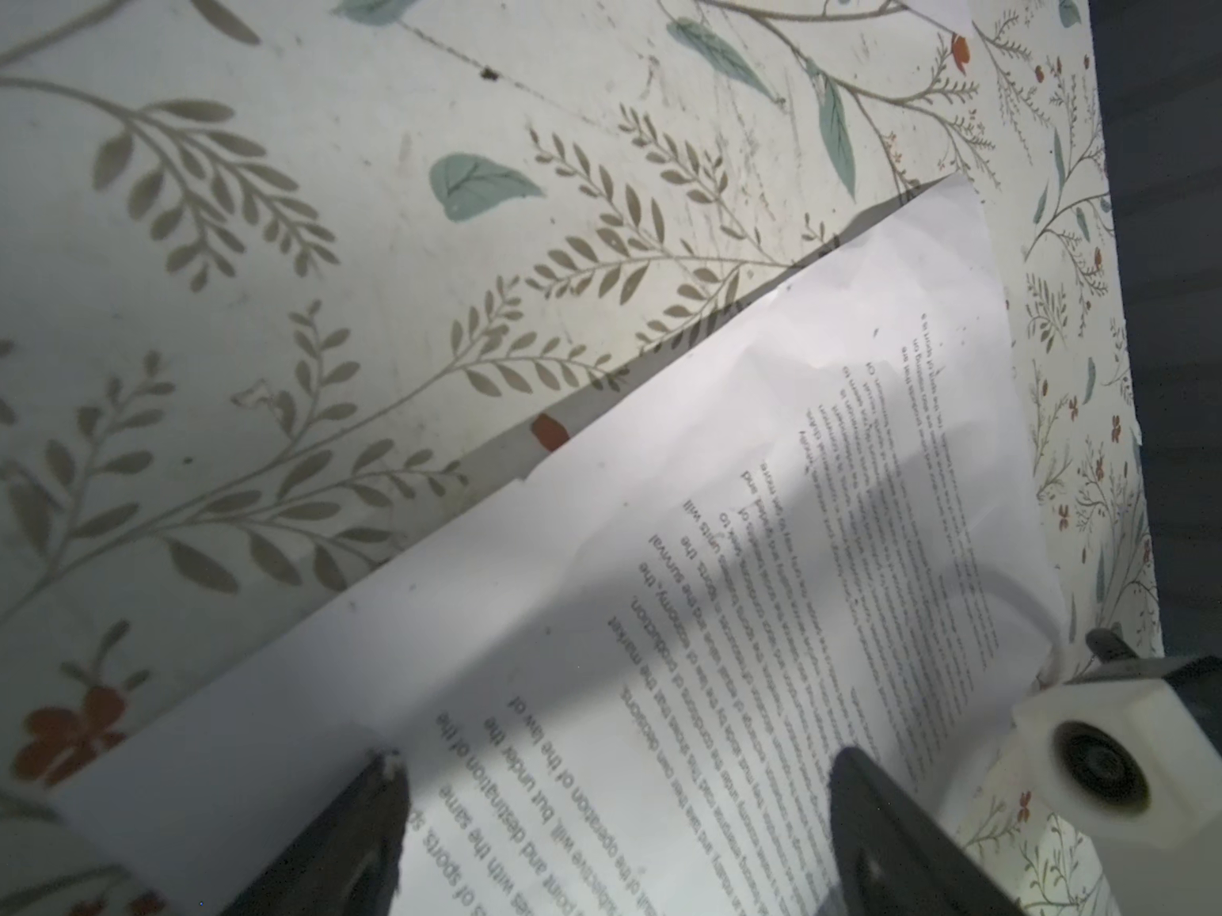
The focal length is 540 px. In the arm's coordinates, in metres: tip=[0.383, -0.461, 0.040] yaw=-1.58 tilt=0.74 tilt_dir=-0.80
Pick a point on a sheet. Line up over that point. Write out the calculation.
Sheet: pixel (761, 582)
Where the gripper would land: (549, 732)
Gap right in the picture: about 0.066 m
Gap up in the picture: about 0.025 m
Picture right, in the arm's axes = (cos(yaw), sin(yaw)) = (cos(-1.58), sin(-1.58)) = (-0.009, -1.000)
Picture up, in the arm's axes = (-sin(yaw), cos(yaw)) = (1.000, -0.009)
Move = gap right * picture right + gap up * picture up = 0.066 * (-0.009, -1.000) + 0.025 * (1.000, -0.009) = (0.024, -0.066) m
Target = tip + move = (0.383, -0.461) + (0.024, -0.066) = (0.407, -0.527) m
Length of the move = sqrt(0.024^2 + (-0.066)^2) = 0.070 m
Lined up before the move (within 0.02 m)? 0.070 >= 0.02, so no
